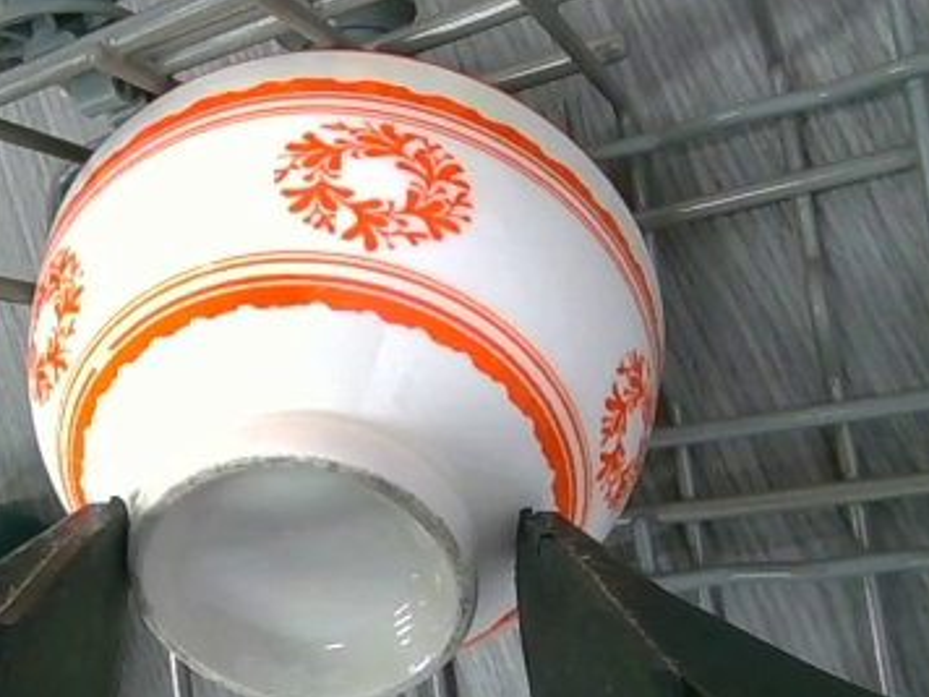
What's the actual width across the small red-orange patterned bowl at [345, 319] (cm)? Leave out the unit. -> 8.6
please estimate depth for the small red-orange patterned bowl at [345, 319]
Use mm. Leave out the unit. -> 134
